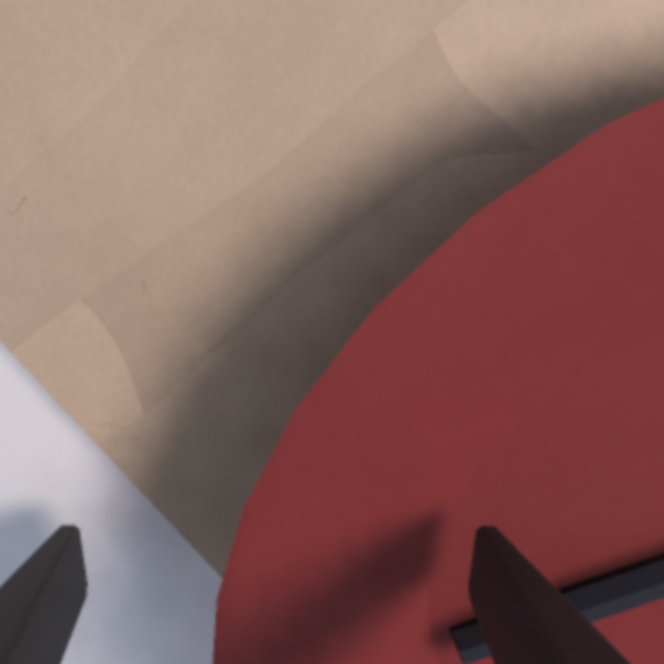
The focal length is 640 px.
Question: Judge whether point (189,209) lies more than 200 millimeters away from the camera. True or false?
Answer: false

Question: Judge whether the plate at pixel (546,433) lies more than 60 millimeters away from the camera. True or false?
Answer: true

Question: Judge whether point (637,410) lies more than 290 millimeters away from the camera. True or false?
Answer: false

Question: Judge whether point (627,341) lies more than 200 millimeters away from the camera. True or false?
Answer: false

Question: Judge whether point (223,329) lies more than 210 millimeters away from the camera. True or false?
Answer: false

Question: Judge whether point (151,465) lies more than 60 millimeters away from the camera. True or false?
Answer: true

